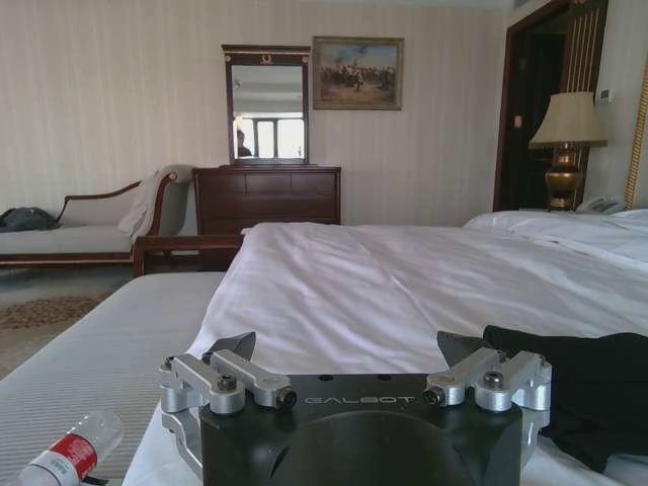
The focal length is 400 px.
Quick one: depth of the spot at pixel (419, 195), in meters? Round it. Its depth is about 3.82 meters.
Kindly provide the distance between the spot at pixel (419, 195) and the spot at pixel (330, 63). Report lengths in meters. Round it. It's about 1.45 meters.
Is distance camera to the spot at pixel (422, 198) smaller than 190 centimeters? no
